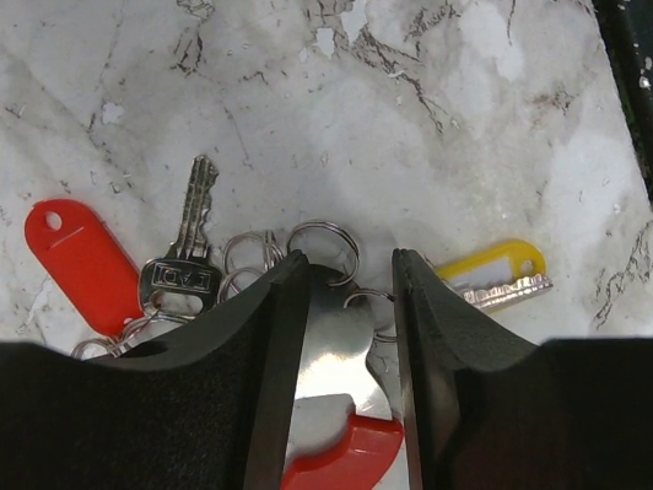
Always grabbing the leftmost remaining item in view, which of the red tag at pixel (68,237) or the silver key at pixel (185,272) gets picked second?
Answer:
the silver key
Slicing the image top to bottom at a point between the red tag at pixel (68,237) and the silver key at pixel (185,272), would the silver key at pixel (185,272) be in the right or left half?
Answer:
right
